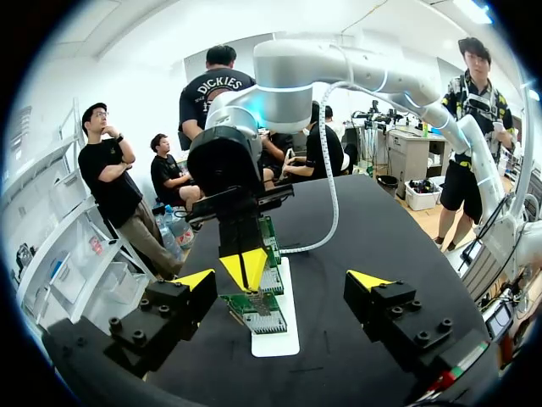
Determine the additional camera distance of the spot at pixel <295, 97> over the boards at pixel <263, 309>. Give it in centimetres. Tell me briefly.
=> Just about 3.6 cm.
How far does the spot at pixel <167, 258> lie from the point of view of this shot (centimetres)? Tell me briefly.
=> I'd say 114.0 cm.
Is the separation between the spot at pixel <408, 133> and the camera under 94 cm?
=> No
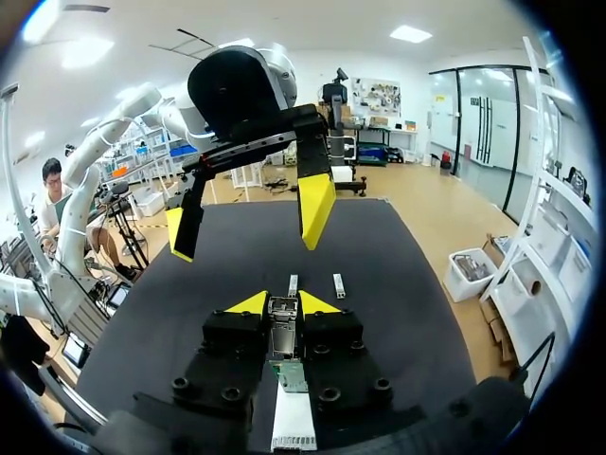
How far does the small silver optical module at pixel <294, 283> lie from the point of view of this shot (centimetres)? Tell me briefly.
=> I'd say 35.5 cm.
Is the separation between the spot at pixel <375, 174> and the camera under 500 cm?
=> Yes
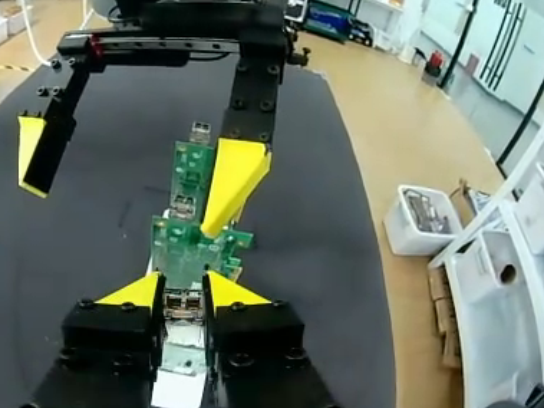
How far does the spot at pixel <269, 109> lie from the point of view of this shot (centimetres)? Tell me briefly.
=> I'd say 11.8 cm.
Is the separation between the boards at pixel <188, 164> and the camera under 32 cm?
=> Yes
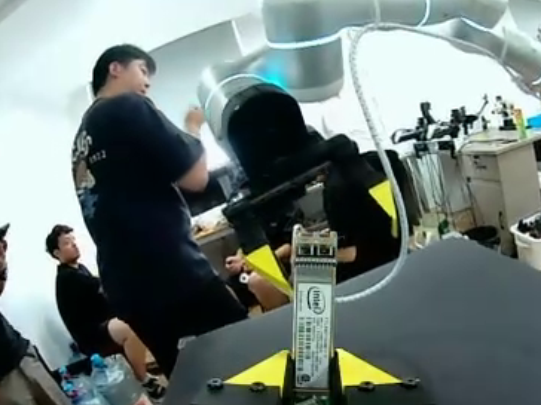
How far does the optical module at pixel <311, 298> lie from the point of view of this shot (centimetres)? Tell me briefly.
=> I'd say 10.6 cm.
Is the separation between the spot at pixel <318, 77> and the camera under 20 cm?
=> No
